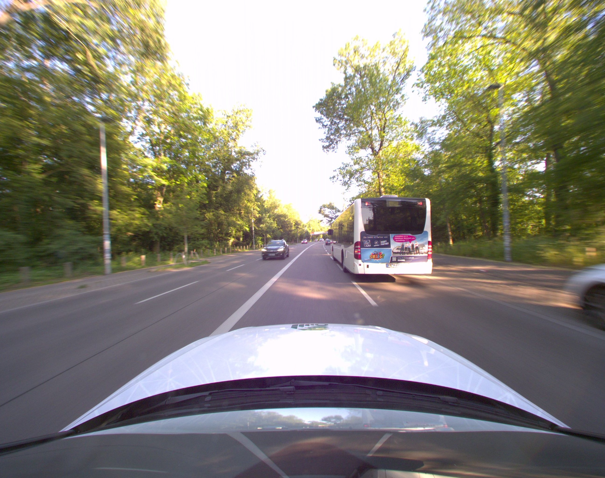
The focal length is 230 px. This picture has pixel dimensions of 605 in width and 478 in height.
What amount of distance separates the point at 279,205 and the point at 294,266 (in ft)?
180

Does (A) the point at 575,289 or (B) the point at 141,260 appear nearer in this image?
(A) the point at 575,289

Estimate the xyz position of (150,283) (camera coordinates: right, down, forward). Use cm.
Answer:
(-633, 185, 920)

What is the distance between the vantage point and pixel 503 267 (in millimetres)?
9831

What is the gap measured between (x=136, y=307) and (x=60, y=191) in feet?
62.2

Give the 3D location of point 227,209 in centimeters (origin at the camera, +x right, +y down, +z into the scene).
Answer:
(-1093, -388, 3122)

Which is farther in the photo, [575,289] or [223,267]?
[223,267]

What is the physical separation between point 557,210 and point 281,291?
11.8m

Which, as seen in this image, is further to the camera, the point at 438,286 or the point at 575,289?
the point at 438,286

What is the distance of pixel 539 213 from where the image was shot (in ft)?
63.9

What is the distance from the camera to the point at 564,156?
25.3 ft

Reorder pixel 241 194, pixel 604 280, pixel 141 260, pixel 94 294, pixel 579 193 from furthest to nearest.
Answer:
1. pixel 241 194
2. pixel 141 260
3. pixel 579 193
4. pixel 94 294
5. pixel 604 280

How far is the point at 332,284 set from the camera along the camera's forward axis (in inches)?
311

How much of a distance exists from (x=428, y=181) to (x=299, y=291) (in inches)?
597

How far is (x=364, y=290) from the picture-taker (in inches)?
271

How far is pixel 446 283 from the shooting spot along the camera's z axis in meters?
7.72

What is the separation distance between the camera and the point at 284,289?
23.7 ft

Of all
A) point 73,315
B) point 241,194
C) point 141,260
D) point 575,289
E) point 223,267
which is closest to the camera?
point 575,289

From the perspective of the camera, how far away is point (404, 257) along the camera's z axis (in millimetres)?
6647

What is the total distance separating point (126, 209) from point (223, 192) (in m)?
14.1

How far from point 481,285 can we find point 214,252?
26.1 m

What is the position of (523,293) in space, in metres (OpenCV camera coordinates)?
(5.82, 1.48, 6.07)

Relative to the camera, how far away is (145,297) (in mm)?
6680
